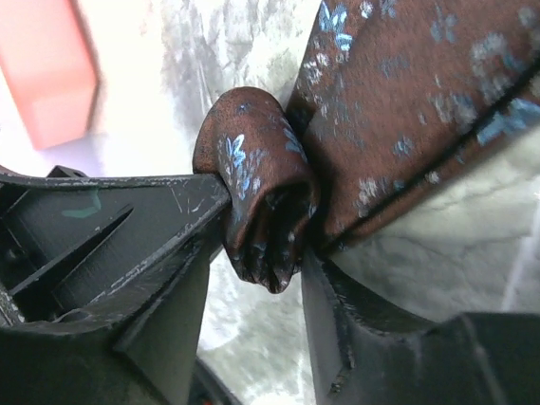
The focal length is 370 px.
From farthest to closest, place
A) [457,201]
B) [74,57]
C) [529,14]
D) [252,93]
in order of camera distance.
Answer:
[74,57]
[252,93]
[457,201]
[529,14]

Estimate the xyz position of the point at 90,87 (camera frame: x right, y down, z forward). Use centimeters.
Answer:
(-19.4, -12.4, 39.9)

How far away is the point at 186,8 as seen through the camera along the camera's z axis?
17.4 cm

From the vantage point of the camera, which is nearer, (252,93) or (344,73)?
(344,73)

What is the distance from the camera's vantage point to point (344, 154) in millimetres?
103

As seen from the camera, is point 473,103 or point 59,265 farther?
point 59,265

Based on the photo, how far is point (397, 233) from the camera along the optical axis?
0.110 meters

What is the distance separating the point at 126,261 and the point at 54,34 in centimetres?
33.9

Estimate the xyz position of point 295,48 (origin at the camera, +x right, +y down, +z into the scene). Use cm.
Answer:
(0.8, -5.0, 12.0)

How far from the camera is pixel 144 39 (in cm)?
23.7

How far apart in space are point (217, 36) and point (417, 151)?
0.110 m

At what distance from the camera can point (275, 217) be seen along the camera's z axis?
0.119 m

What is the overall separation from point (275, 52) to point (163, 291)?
88 millimetres

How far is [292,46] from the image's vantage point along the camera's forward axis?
0.397ft

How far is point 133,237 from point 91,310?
0.057 m

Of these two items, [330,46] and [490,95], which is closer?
[490,95]

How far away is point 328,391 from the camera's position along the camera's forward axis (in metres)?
0.089

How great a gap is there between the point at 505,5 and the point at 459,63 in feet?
0.038

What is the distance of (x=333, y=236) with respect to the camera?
0.118 meters

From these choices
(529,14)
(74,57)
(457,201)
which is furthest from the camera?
(74,57)

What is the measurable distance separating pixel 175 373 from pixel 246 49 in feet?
0.378

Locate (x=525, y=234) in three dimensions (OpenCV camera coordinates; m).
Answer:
(0.054, 0.007, 0.079)

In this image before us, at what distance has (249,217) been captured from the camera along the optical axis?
0.361 feet
